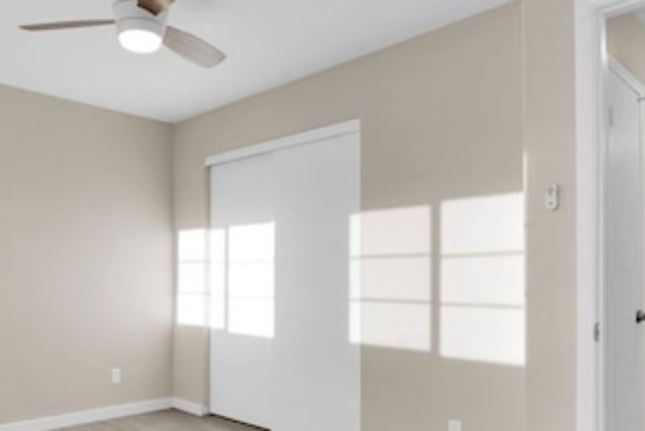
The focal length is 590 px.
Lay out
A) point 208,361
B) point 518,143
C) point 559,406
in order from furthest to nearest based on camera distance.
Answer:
point 208,361 > point 518,143 > point 559,406

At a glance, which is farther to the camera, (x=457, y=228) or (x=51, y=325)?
(x=51, y=325)

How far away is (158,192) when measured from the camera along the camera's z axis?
5217mm

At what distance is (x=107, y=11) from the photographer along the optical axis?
316 cm

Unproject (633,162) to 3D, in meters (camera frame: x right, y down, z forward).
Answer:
(1.57, -0.25, 3.36)

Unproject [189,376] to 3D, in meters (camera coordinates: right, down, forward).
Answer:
(-1.19, 1.44, 4.98)

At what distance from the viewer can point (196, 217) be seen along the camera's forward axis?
201 inches

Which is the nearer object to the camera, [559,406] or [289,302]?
[559,406]

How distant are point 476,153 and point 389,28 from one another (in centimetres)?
90

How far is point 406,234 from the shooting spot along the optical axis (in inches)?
146

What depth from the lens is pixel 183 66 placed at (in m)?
4.01

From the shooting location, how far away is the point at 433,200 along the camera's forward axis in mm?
3592

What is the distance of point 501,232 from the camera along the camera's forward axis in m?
3.29

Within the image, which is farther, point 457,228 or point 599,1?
point 457,228

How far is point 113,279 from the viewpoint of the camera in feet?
15.6

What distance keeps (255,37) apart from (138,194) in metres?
2.06

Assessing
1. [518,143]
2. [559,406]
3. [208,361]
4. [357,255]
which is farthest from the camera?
[208,361]

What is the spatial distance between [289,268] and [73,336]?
72.0 inches

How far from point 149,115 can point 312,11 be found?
91.8 inches

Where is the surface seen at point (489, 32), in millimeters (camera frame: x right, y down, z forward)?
(853, -951, 3442)

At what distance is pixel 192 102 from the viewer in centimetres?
484

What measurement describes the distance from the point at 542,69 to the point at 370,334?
190 cm

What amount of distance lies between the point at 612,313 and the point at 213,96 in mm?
3169
